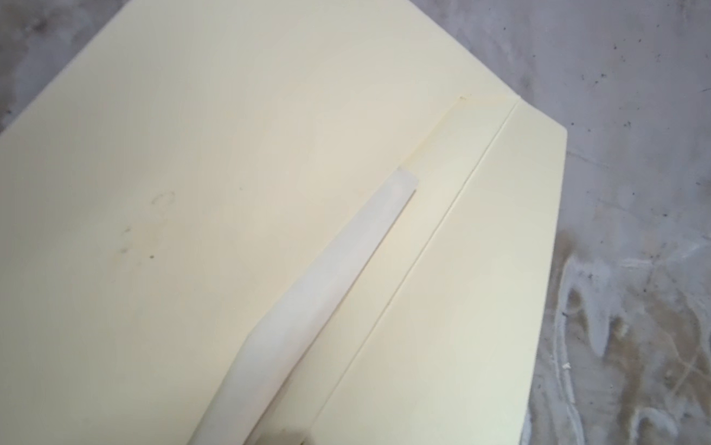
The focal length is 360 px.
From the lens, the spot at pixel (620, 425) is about 12 cm away.
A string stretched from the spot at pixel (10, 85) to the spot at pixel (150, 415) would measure 9 cm.
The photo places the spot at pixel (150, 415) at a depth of 8 cm.
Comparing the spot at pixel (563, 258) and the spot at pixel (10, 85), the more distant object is the spot at pixel (563, 258).
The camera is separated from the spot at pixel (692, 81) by 16 cm.
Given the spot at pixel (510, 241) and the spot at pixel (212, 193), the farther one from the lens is the spot at pixel (510, 241).
